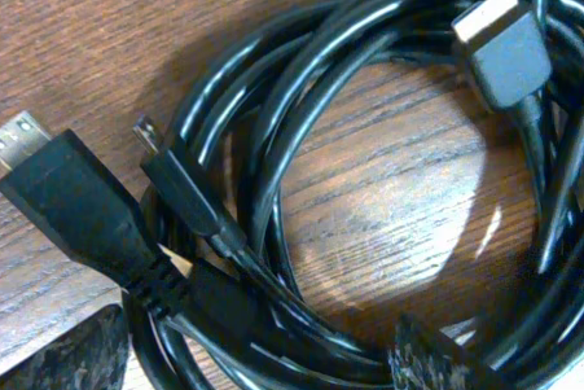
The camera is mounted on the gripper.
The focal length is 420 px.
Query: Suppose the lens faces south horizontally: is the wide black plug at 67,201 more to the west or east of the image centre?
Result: east
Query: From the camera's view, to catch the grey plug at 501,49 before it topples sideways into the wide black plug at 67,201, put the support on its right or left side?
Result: left
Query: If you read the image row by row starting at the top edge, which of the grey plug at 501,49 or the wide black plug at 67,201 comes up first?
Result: the grey plug
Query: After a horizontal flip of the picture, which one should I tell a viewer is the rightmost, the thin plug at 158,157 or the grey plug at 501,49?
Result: the thin plug
